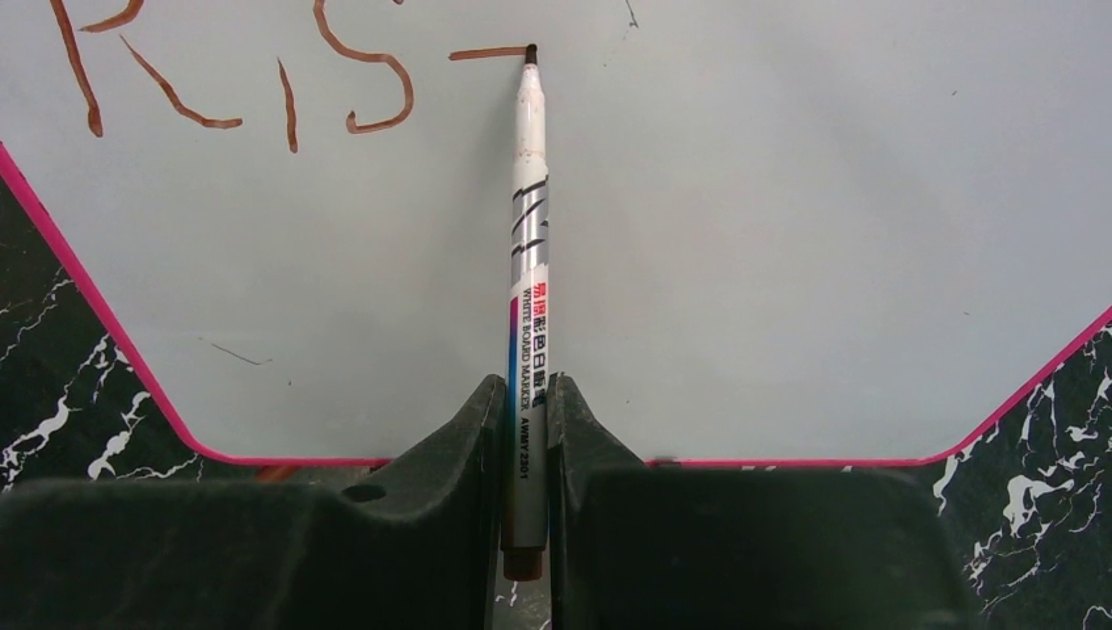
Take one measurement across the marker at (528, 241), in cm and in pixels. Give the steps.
Physical size ≈ 13.3 cm
Edges: (523, 580), (532, 45)
Size in pixels = √((532 - 523)² + (580 - 45)²) = 535 px
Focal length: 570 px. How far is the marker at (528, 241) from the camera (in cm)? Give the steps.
Depth = focal length · physical size / size in pixels = 570 · 13.3 / 535 = 14.2 cm
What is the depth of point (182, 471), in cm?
30.8
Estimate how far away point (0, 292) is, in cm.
30.4
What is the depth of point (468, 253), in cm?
20.3
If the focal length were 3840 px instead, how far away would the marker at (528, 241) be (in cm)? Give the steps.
Depth = focal length · physical size / size in pixels = 3840 · 13.3 / 535 = 95.5 cm
